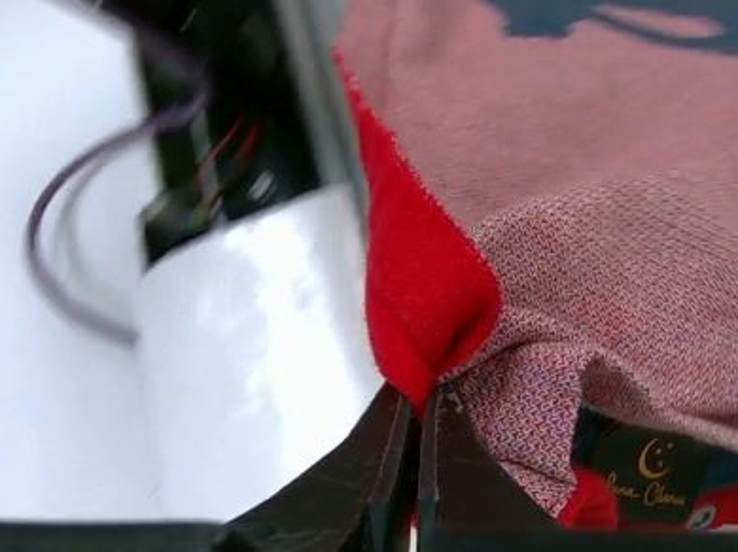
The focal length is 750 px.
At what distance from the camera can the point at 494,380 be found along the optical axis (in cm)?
15.3

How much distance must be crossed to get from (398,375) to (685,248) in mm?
84

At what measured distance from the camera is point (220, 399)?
0.435m

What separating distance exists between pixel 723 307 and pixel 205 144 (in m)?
0.383

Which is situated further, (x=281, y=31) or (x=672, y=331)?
(x=281, y=31)

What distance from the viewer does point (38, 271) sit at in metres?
0.518

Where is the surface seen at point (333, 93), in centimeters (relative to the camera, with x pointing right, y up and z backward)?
(-2.1, 11.2, -46.7)

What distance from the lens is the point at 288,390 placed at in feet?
1.379

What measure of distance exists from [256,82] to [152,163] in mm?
103

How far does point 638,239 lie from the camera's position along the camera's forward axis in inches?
6.77

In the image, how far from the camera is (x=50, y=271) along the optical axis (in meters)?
0.517

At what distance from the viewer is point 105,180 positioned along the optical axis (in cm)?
52.3

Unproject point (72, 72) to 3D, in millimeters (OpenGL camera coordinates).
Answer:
(-211, 146, -562)

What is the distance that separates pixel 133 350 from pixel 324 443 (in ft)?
0.480

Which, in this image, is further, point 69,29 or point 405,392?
point 69,29

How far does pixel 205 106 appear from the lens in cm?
47.0

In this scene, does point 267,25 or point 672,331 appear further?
point 267,25

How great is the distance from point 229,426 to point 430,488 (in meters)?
0.357

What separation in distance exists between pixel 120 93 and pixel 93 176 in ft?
0.205

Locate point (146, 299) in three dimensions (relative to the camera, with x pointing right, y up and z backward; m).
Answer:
(-0.134, -0.015, -0.471)

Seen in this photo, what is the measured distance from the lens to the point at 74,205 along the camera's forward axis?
526 millimetres
